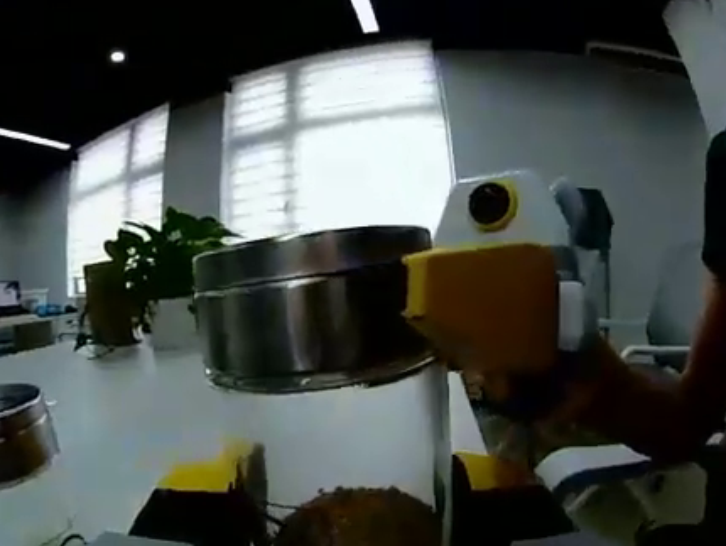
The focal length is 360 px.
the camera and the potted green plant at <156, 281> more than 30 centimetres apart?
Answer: Yes
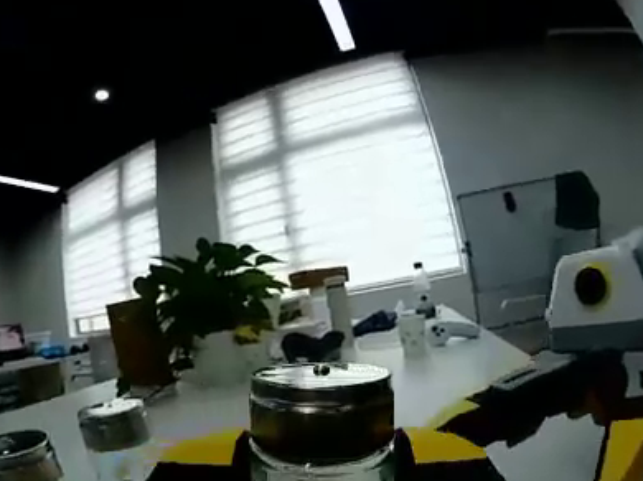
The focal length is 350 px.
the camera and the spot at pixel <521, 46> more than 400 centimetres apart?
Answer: No
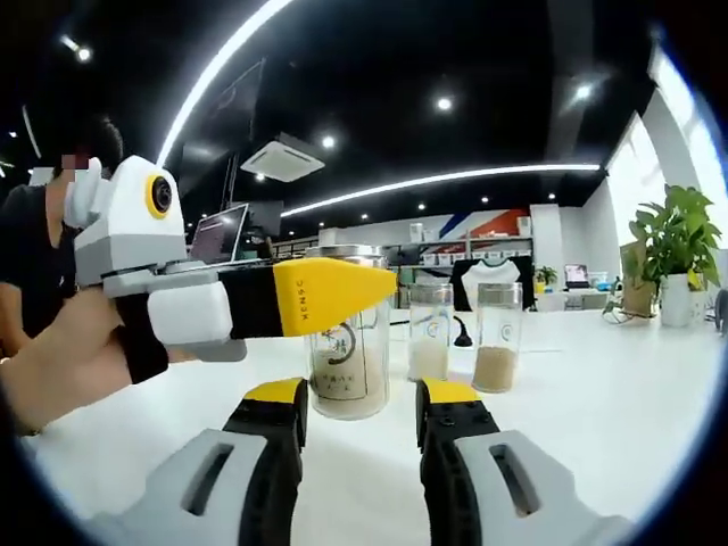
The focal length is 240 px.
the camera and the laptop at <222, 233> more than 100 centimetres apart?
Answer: No
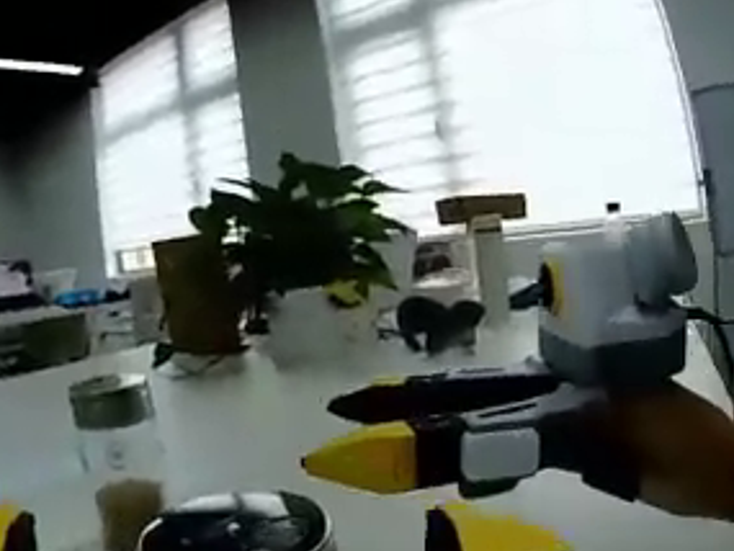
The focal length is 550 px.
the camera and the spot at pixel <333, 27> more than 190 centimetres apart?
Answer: Yes
